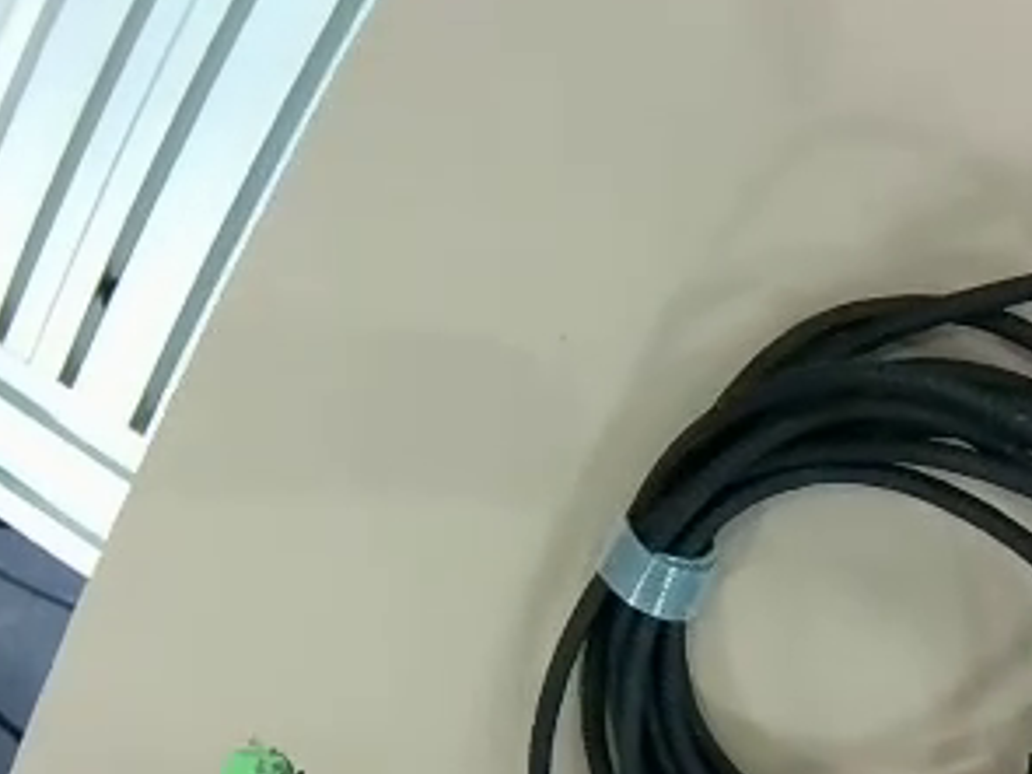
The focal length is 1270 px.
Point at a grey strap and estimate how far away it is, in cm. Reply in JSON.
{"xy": [662, 586], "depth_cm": 21.4}
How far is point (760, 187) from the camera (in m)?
0.21
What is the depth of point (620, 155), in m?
0.21
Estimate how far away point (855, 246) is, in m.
0.21
